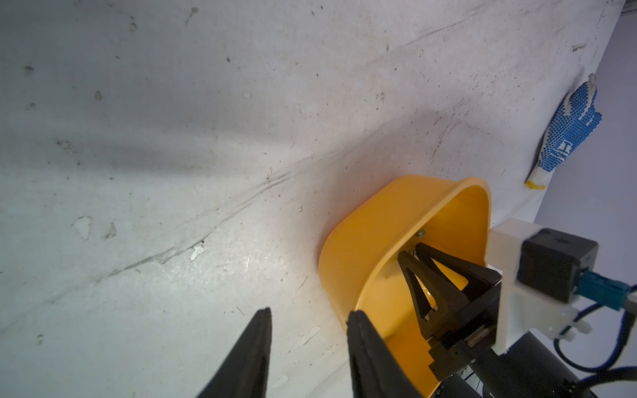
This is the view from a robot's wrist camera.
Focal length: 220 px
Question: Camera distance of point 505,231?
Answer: Approximately 154 millimeters.

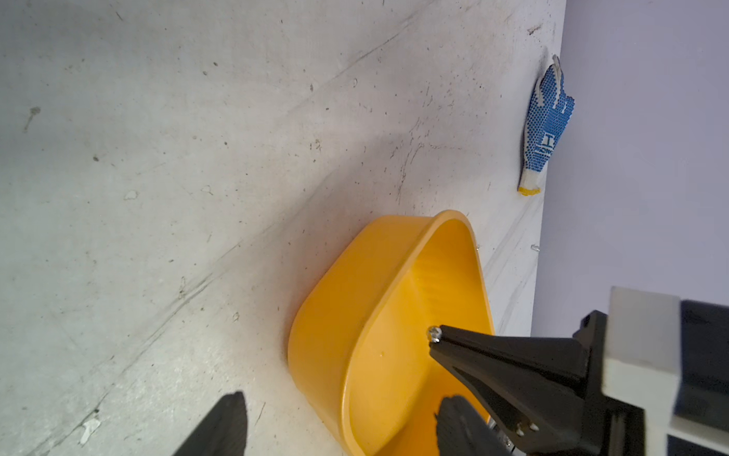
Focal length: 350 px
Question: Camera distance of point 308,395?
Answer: Approximately 212 millimeters.

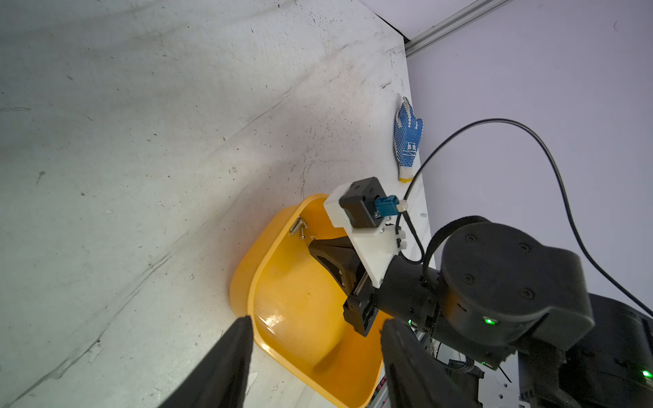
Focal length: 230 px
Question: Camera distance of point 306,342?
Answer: Approximately 303 millimeters.

